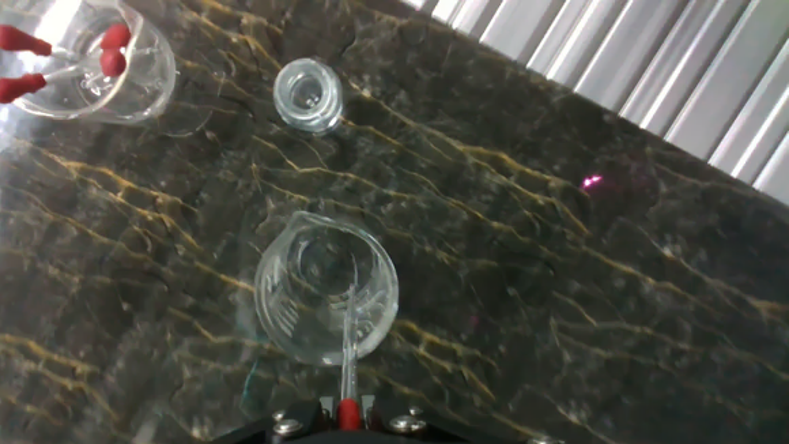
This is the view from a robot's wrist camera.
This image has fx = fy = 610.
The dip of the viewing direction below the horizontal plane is 84 degrees.
